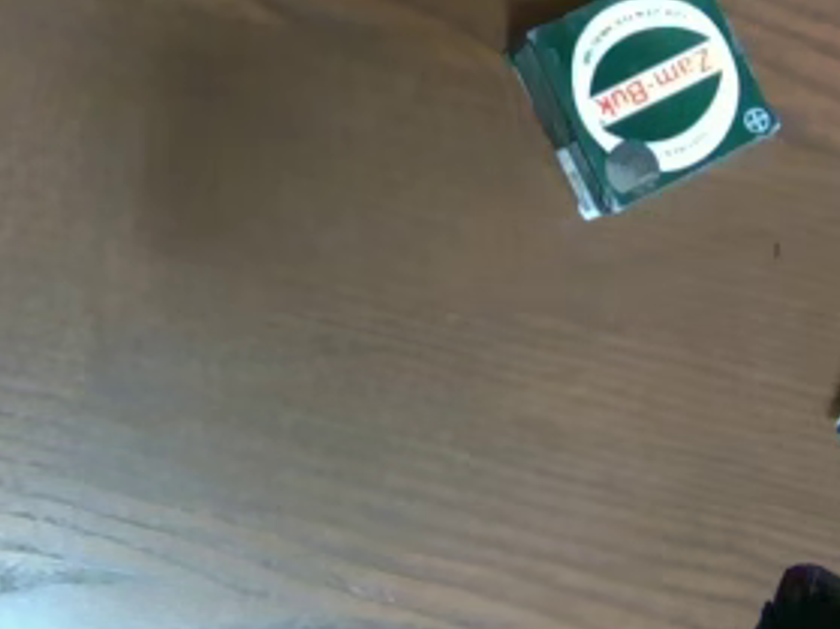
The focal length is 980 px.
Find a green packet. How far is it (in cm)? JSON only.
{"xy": [648, 100], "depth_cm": 30.5}
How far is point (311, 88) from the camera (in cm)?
31.8
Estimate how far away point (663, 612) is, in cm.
32.1
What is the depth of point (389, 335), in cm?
31.6
